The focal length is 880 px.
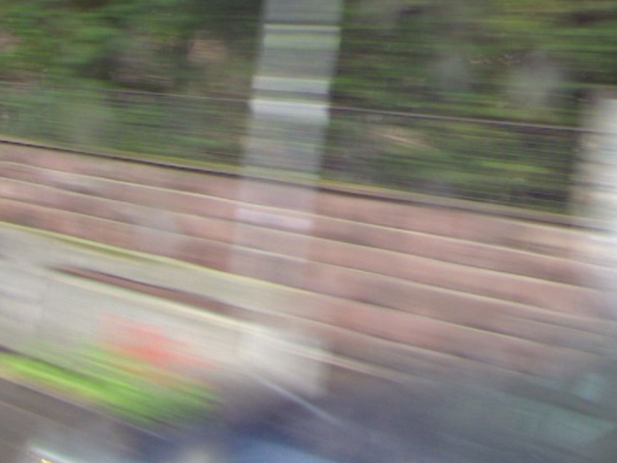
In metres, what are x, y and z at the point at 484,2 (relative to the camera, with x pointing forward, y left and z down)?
(6.49, -1.34, -1.67)

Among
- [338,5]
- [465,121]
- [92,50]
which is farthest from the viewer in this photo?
[92,50]

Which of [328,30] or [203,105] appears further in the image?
[203,105]

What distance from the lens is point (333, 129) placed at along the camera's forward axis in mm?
7338

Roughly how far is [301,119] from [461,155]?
4.61 ft

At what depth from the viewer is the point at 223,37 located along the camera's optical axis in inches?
316

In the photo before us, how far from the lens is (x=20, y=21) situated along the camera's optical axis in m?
9.81

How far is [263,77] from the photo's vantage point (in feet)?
25.4

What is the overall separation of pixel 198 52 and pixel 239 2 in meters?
0.69

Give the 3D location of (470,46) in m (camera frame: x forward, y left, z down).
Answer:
(6.96, -1.31, -1.44)

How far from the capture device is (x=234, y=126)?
7.91 metres

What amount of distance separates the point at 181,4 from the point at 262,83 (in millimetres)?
1777

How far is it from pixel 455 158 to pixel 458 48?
83 cm

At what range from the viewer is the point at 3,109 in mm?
9819

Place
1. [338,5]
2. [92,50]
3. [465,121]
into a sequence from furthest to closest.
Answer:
[92,50]
[338,5]
[465,121]

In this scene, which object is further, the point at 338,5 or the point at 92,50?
the point at 92,50

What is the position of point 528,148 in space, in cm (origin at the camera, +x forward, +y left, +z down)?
(687, -176, -64)

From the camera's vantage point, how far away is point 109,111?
9613 mm

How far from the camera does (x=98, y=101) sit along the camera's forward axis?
29.7 feet

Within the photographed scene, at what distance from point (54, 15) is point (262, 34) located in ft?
10.4

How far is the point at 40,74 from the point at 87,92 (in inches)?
34.7

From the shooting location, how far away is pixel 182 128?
322 inches

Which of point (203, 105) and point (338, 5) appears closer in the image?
point (338, 5)
